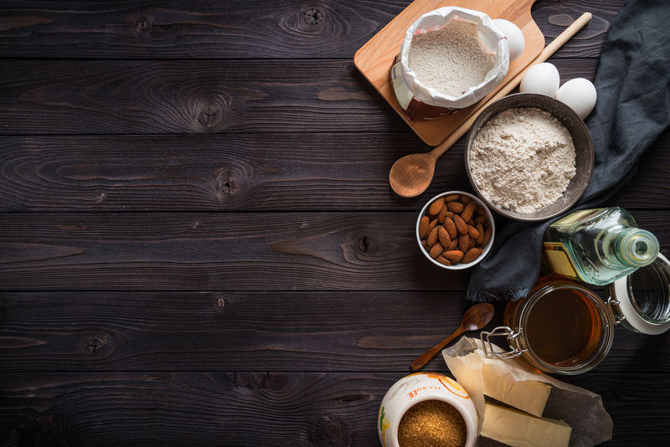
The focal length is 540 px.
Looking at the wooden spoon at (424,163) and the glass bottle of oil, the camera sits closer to the glass bottle of oil.
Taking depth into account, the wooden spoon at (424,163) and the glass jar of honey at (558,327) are 235 mm apart.
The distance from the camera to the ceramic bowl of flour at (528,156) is 587 mm.
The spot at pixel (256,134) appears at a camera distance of 666 mm.
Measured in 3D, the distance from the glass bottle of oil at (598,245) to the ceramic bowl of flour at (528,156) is 121 mm.
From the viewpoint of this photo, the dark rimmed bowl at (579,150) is 605 mm away.
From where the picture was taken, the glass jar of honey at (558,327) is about 590 mm away.
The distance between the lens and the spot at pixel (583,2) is 654 mm.
